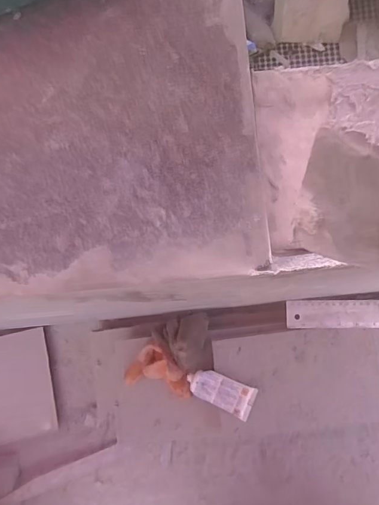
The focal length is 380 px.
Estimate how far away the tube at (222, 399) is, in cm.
52.3
